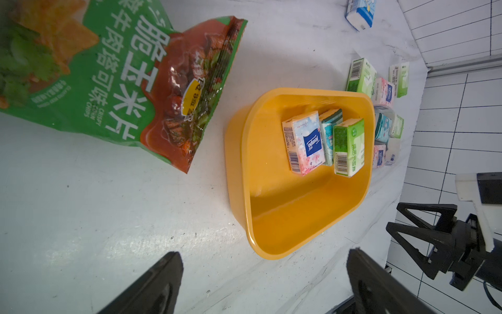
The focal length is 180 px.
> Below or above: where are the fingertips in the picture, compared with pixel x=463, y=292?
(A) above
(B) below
(A) above
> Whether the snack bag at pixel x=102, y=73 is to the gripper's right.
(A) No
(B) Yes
(A) No
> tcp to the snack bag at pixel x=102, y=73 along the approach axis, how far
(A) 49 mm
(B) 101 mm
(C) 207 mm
(A) 49 mm
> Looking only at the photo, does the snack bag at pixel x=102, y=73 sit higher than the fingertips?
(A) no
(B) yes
(B) yes
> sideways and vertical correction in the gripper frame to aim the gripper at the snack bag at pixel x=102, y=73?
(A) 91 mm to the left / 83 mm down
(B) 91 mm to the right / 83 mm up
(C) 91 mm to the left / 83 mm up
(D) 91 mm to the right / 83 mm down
(C) 91 mm to the left / 83 mm up
